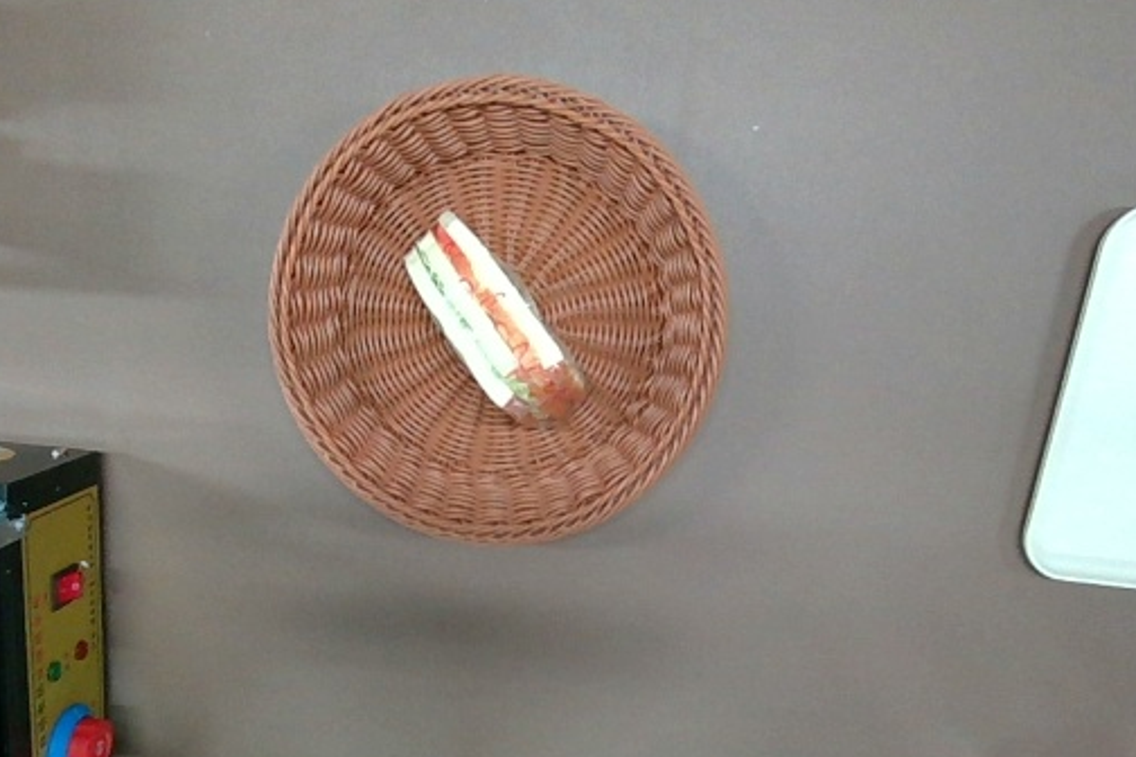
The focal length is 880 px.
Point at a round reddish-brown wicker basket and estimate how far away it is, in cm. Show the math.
Position in the image: (316, 379)
Opposite edges: (498, 77), (498, 541)
Span in the image = 541 - 77 = 464 px
Physical span ≈ 29.1 cm
Depth = focal length * physical span / span in the image = 880 * 29.1 / 464 = 55.2 cm
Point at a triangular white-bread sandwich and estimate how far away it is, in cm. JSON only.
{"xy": [492, 321], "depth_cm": 51.0}
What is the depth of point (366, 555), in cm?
65.5
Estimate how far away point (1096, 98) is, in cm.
56.8
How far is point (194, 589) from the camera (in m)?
0.665
